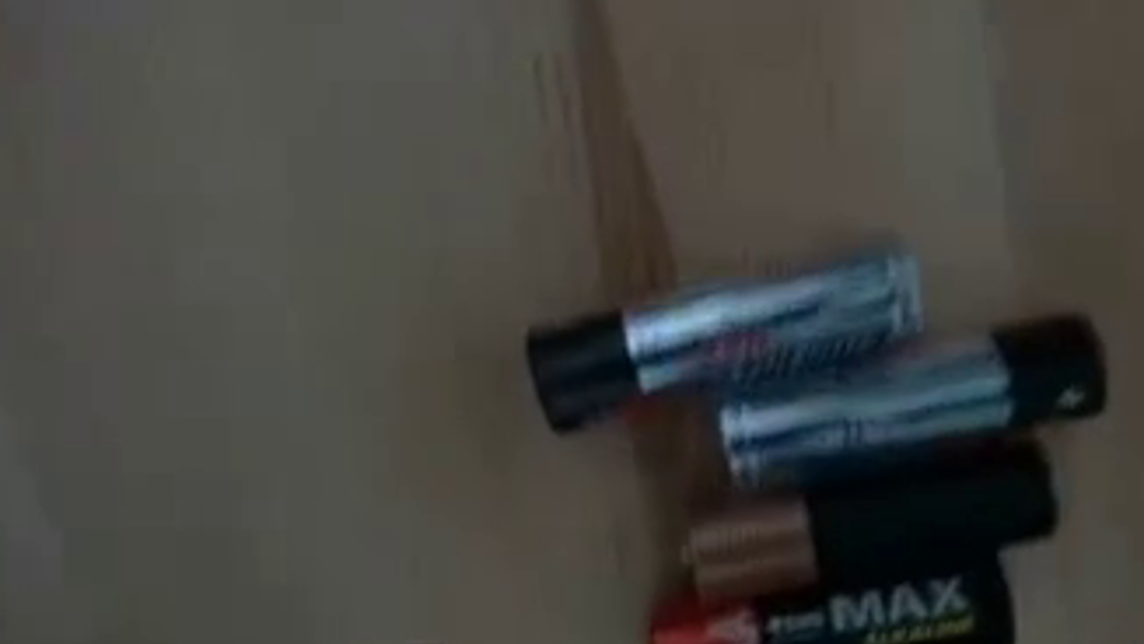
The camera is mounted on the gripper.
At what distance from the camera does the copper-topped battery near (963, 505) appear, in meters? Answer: Estimated at 0.146 meters.
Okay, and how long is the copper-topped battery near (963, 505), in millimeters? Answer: Around 47 millimeters, longest side.
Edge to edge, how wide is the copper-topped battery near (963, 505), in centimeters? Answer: 1.2 centimeters, roughly.
